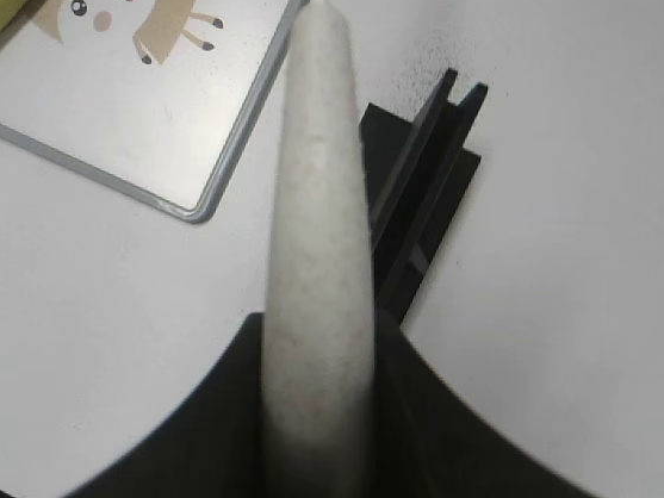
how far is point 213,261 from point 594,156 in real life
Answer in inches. 9.8 inches.
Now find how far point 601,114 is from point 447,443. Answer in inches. 13.8 inches.
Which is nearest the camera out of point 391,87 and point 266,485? Point 266,485.
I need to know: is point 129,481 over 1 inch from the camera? Yes.
